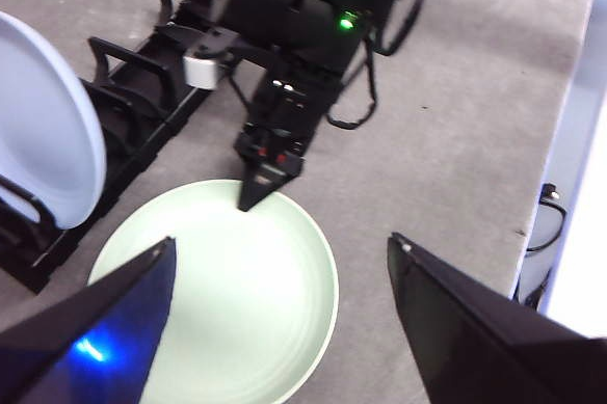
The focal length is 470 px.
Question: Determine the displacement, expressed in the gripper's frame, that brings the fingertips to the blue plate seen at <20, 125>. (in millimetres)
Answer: Move 238 mm left, 53 mm down and 298 mm forward.

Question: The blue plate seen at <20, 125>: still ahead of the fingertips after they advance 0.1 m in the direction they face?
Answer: Yes.

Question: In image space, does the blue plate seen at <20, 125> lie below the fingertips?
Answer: No.

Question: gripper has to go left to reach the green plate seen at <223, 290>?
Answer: Yes.

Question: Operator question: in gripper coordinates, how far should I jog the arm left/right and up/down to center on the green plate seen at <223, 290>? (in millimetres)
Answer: It's 50 mm left and 178 mm down.

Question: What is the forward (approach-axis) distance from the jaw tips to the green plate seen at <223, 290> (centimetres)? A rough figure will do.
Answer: 22 cm or so.

